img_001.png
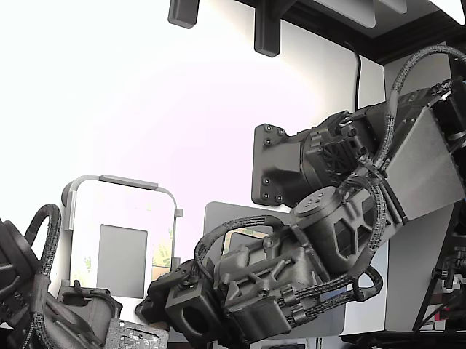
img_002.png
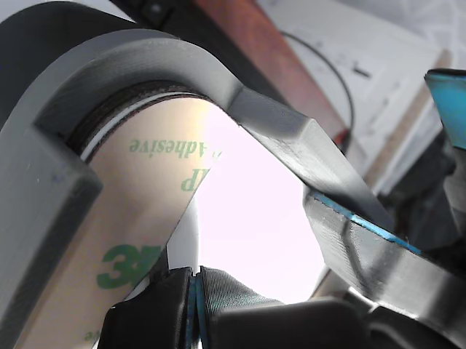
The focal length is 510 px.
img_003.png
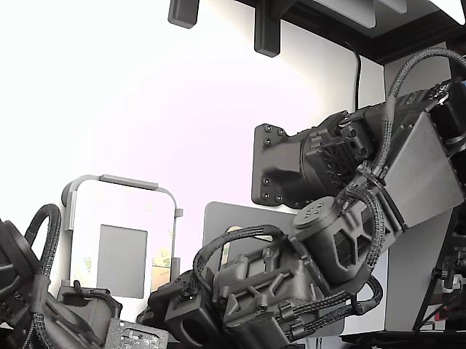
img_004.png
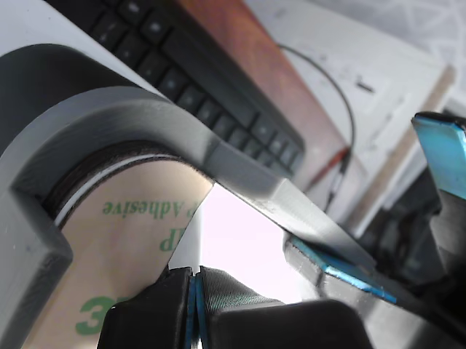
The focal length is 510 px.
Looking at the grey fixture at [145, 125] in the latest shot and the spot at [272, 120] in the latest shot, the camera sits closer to the grey fixture at [145, 125] in the latest shot.
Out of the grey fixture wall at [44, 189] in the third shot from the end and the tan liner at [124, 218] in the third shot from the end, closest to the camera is the grey fixture wall.
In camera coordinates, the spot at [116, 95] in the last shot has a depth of 4 in.
